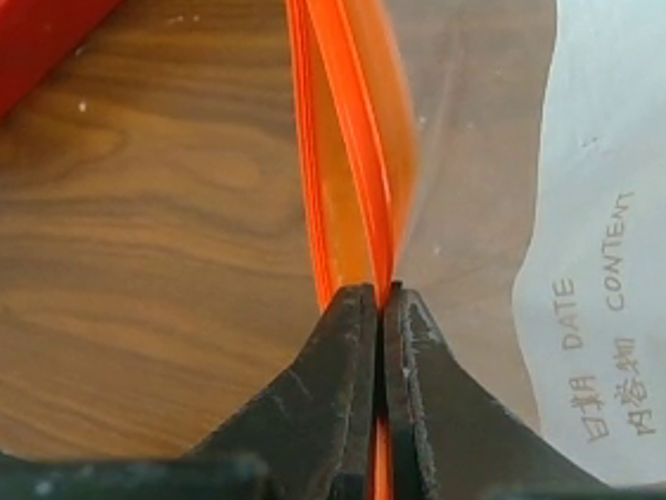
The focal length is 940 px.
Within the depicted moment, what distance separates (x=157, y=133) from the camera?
0.422m

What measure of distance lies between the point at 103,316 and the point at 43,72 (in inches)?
4.74

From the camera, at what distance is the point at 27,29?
1.273 feet

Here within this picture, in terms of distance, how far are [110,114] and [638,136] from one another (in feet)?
0.861

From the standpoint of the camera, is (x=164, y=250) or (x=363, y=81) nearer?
(x=363, y=81)

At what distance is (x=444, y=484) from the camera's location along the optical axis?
0.248ft

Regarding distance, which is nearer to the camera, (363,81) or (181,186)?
(363,81)

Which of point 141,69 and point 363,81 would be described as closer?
point 363,81

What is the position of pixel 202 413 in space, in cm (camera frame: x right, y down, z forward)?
(-5.8, 7.3, 43.0)

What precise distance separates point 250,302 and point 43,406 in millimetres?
164

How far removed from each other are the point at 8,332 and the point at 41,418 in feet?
0.161

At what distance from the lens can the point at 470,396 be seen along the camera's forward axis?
0.100m

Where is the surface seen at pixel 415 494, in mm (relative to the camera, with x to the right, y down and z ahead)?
(7, 19, 74)

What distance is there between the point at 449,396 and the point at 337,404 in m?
0.012

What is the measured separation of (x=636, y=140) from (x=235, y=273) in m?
0.196

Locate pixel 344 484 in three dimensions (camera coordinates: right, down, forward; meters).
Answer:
(0.001, 0.019, 0.077)

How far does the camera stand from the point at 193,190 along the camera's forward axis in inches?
16.27

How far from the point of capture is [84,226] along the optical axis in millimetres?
462

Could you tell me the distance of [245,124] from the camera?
1.277ft

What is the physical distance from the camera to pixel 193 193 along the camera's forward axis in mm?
414

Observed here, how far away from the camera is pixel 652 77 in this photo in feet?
0.849
